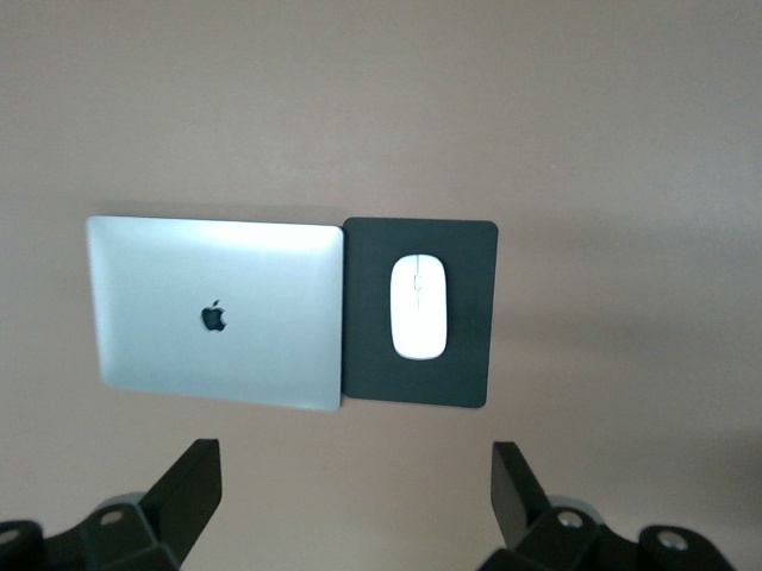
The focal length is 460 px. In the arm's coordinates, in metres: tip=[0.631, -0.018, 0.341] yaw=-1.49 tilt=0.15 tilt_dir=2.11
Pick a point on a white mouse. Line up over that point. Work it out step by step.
White mouse: pixel (419, 284)
Spot straight below the gripper: (417, 301)
Error right in the image ≈ 0.004 m
Error up in the image ≈ 0.019 m
Image right, in the arm's axes = (cos(yaw), sin(yaw)) = (cos(-1.49), sin(-1.49)) = (0.081, -0.997)
Image up, in the arm's axes = (-sin(yaw), cos(yaw)) = (0.997, 0.081)
Move = error right · image right + error up · image up = 0.004 · (0.081, -0.997) + 0.019 · (0.997, 0.081) = (0.019, -0.002) m
New position = tip + move = (0.631, -0.018) + (0.019, -0.002) = (0.650, -0.020) m
Length of the move = √(0.019² + (-0.002)²) = 0.019 m
Lined up to begin with (within 0.02 m)? 0.019 < 0.02, so yes
